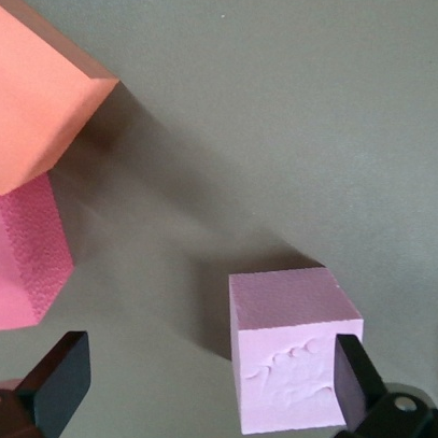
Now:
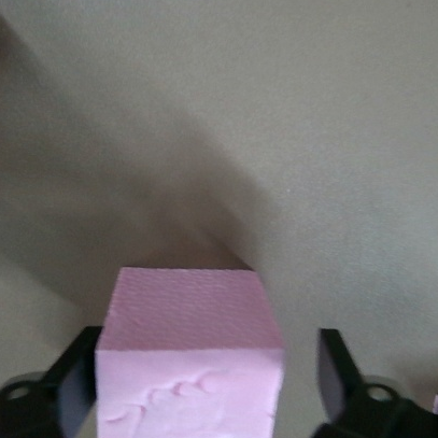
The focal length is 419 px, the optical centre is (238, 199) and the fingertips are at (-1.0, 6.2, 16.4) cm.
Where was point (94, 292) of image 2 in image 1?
[211, 296]
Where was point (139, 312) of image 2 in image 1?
[254, 304]
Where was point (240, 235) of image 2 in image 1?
[315, 242]
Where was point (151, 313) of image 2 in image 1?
[263, 304]
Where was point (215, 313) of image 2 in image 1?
[307, 300]
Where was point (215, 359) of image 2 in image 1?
[315, 330]
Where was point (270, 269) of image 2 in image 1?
[341, 266]
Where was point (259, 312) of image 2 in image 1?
[341, 297]
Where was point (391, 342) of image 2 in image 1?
out of view
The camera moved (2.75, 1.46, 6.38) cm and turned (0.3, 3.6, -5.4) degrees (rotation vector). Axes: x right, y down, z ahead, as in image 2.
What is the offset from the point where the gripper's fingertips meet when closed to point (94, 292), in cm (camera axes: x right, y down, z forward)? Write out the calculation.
Same point in image 1: (211, 296)
Lens distortion: small
With the camera's turn undone = (211, 296) rotated by (-0.3, -3.6, 5.4) degrees = (175, 295)
Disparity in x = 175 − 94 = 81 px
Pixels from centre = 175 − 238 = -63 px
Depth = (focal length × move right − pixels from centre × move ahead) / disparity = (419 × 2.75 − (-63) × 6.38) / 81 = (1152.25 − (-401.94)) / 81 = 1554.19 / 81 = 19.2 cm
Right of the camera = (x − centre x) × depth / focal length = (94 − 238) × 19.2 / 419 = -6.6 cm
Down from the camera = (y − centre y) × depth / focal length = (292 − 199) × 19.2 / 419 = 4.3 cm
Offset = (right, down, depth) − fingertips = (-6.6, 4.3, 19.2) − (-1.0, 6.2, 16.4) = (-5.6, -1.9, 2.8) cm
Would closing now pinch that exact spot? no
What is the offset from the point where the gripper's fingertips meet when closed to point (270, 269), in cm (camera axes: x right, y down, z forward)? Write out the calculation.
Same point in image 1: (341, 266)
Lens distortion: small
With the camera's turn undone = (341, 266) rotated by (-0.3, -3.6, 5.4) degrees = (307, 275)
Disparity in x = 307 − 270 = 37 px
Pixels from centre = 307 − 238 = 69 px
Depth = (focal length × move right − pixels from centre × move ahead) / disparity = (419 × 2.75 − 69 × 6.38) / 37 = (1152.25 − 440.22) / 37 = 712.03 / 37 = 19.2 cm
Right of the camera = (x − centre x) × depth / focal length = (270 − 238) × 19.2 / 419 = 1.5 cm
Down from the camera = (y − centre y) × depth / focal length = (269 − 199) × 19.2 / 419 = 3.2 cm
Offset = (right, down, depth) − fingertips = (1.5, 3.2, 19.2) − (-1.0, 6.2, 16.4) = (2.5, -3.0, 2.8) cm
Would closing now pinch that exact spot? no
